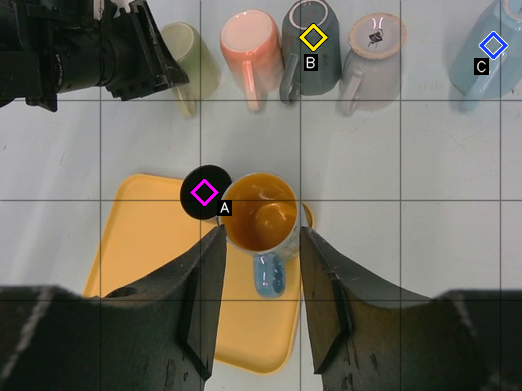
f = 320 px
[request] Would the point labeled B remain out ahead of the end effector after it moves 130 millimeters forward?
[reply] yes
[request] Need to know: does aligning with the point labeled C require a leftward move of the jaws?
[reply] no
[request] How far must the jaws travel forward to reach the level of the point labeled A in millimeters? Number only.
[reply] 178
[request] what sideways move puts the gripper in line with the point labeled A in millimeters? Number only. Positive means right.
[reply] -75
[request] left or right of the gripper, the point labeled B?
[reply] right
